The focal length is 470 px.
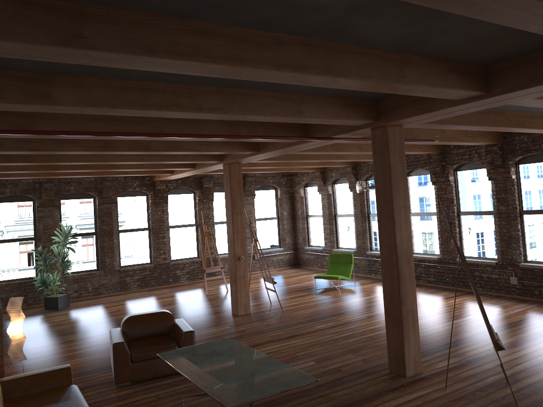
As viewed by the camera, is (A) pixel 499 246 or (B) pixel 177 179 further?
(B) pixel 177 179

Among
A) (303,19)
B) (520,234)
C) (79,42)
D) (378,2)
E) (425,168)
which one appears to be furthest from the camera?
(425,168)

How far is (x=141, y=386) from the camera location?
19.5 ft

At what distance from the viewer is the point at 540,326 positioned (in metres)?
7.40

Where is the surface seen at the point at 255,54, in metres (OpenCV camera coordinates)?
(-0.11, -0.85, 3.16)

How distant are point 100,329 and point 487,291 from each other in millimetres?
7950

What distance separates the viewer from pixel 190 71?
3141mm

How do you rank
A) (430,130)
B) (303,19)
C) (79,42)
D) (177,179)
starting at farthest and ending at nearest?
(177,179) > (430,130) > (303,19) > (79,42)

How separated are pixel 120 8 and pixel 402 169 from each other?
4155 mm

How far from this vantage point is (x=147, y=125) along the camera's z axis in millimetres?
5734

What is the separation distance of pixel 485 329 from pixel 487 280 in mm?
2846

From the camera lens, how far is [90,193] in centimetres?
1269

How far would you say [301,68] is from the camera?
11.0 ft

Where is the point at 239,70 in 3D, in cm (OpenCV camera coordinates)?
(-21, -76, 319)

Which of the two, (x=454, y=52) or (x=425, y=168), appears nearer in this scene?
(x=454, y=52)

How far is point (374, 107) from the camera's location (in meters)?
5.73

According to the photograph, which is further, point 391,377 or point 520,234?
point 520,234

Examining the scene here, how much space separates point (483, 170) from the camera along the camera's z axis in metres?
10.2

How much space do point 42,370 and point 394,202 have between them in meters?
4.44

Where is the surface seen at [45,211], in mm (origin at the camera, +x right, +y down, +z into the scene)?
(-5822, 759, 12122)

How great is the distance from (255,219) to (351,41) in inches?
478

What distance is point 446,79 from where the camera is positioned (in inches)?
165

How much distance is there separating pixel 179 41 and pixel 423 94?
2434mm
